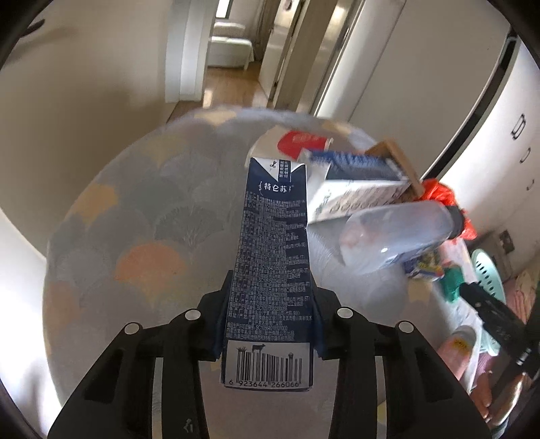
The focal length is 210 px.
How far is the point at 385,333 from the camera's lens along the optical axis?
6.3cm

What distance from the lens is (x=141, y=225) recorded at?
5.46 inches

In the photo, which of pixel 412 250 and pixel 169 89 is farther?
pixel 169 89

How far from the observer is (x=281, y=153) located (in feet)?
0.604

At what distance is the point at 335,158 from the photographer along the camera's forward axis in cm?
16.0

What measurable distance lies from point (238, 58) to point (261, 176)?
11.638 feet

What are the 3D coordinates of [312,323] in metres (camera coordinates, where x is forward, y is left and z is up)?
(0.079, -0.018, -0.042)

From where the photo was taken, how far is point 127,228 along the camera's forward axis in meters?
0.134

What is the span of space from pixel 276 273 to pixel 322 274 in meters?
0.082

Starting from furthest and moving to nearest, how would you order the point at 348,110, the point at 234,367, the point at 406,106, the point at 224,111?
the point at 348,110 > the point at 406,106 > the point at 224,111 > the point at 234,367

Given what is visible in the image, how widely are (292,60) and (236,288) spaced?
2058 mm

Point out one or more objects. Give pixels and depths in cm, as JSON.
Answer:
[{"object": "tall dark-blue milk carton", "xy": [273, 267], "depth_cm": 9.5}, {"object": "grey fan-patterned cloth", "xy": [142, 216], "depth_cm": 14.3}]

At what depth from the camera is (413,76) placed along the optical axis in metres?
0.479

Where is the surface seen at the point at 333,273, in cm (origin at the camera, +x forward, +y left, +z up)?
(16.5, -5.3, -4.2)

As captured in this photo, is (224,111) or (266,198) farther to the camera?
(224,111)

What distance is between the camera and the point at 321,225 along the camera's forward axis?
0.615ft

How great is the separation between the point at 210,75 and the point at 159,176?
9.961 ft

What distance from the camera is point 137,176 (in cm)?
16.2
